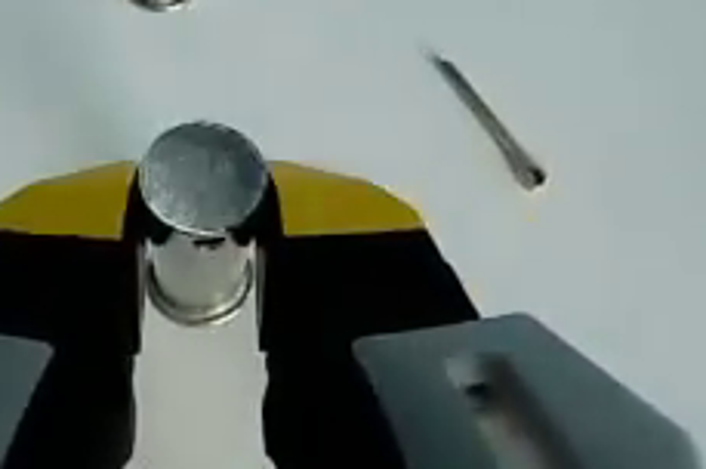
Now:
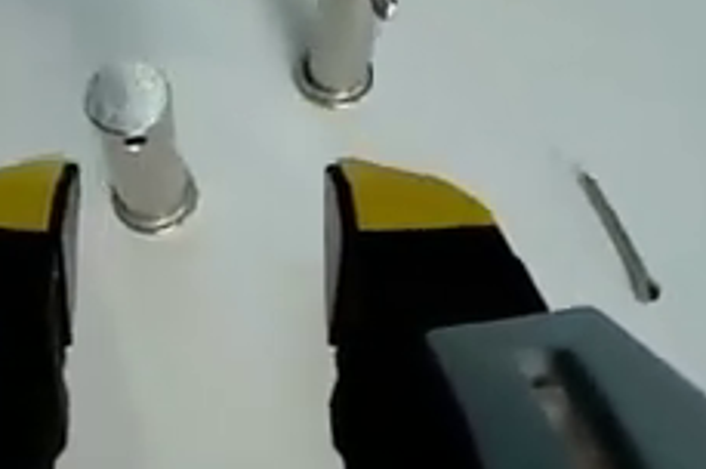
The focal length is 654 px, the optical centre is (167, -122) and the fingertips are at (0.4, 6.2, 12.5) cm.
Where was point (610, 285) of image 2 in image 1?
[488, 173]
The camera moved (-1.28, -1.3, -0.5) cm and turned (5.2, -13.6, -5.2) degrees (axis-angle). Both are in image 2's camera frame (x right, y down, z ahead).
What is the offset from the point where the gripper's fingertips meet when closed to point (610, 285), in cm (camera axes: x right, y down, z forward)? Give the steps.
Match in image 1: (488, 173)
Lens distortion: too large to triangulate
Depth by eye: about 13.4 cm
Right of the camera: about 13.4 cm
Down from the camera: about 12.3 cm
Offset = (right, down, depth) - fingertips = (13.4, 12.3, 13.4) - (0.4, 6.2, 12.5) = (13.0, 6.1, 0.9) cm
Would the fingertips close on that exact spot? no
